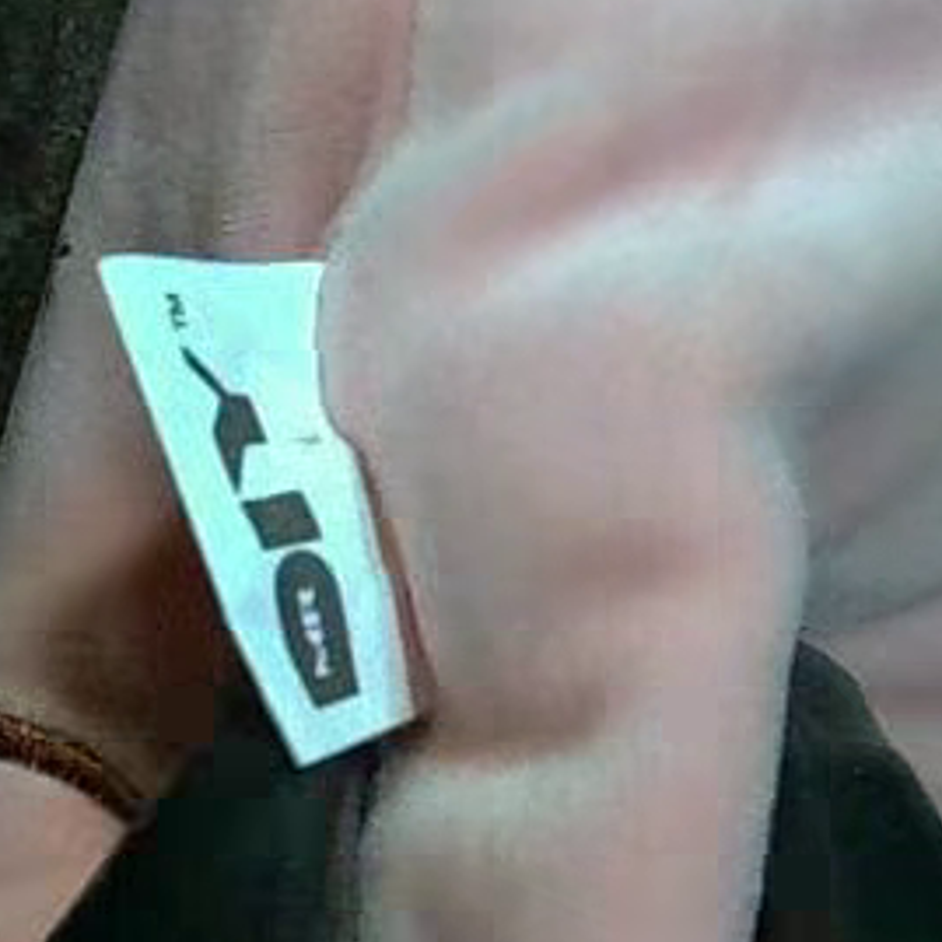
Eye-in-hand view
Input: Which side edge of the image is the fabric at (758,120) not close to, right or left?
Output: left
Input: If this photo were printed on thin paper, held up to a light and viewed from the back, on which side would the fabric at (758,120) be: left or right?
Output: left
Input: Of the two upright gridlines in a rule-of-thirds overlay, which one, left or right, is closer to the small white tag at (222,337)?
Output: left
